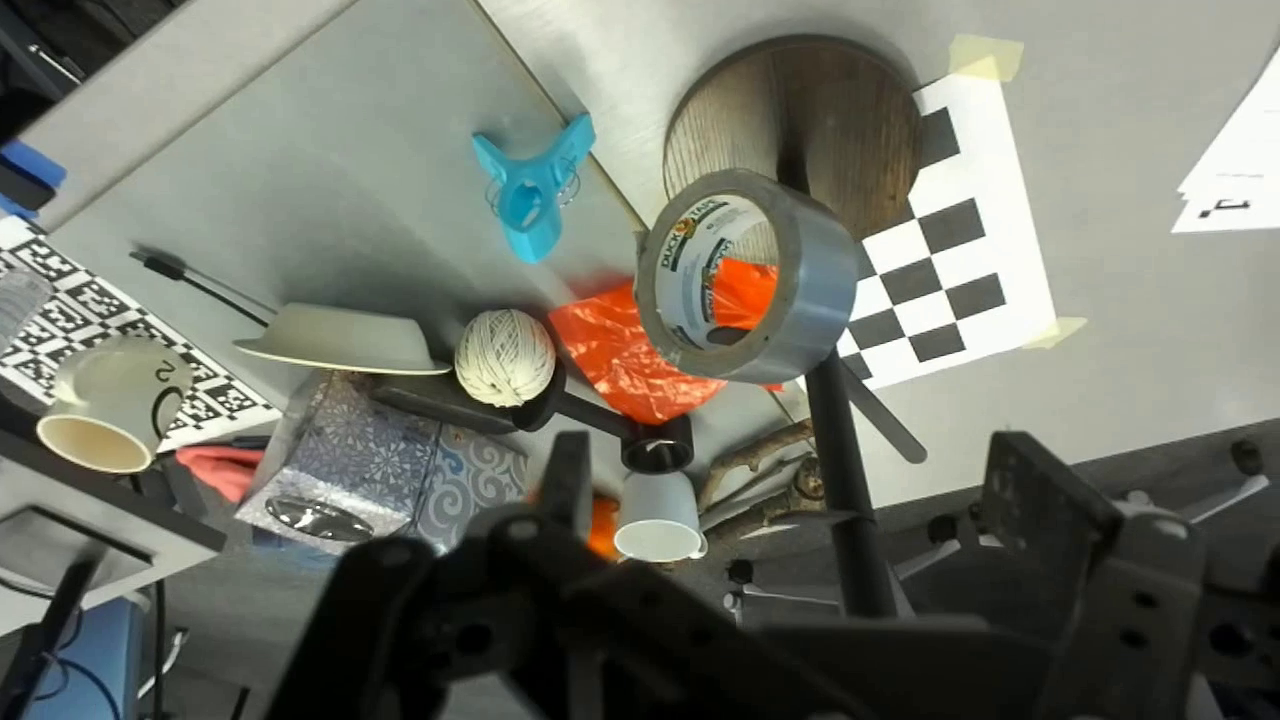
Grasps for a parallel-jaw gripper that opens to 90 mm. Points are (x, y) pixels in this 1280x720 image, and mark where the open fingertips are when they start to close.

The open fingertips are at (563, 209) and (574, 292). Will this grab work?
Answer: No

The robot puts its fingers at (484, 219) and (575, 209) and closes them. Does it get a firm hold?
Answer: Yes

